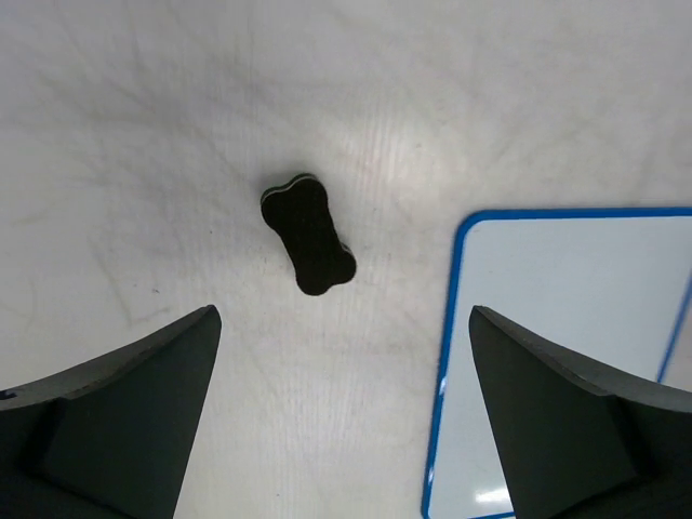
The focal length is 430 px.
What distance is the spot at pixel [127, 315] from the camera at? 26.6 centimeters
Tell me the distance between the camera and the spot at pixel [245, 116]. 23.6 centimeters
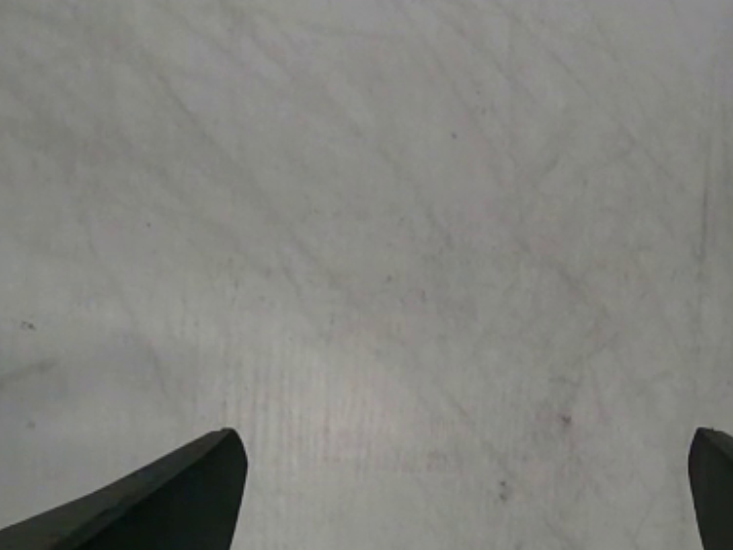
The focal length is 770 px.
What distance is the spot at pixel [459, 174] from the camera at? 35.2 centimeters
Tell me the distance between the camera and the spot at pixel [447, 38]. 35.6 centimeters
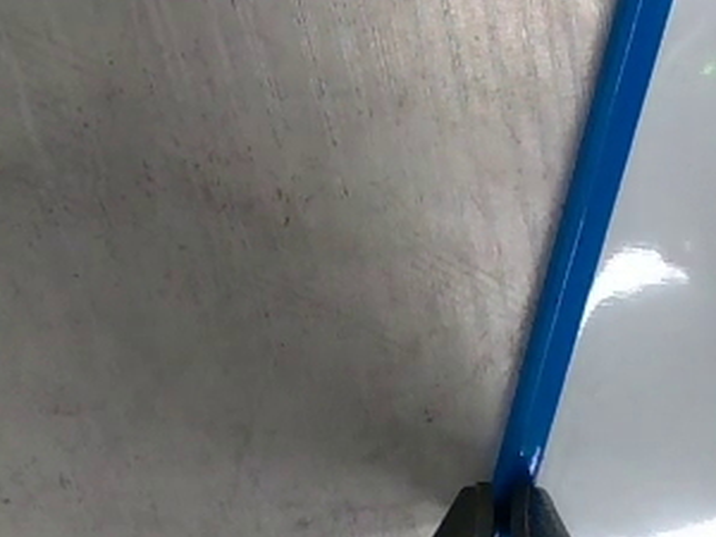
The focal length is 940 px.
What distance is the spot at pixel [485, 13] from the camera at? 12.1 centimeters
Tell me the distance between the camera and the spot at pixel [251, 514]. 14.4 centimeters
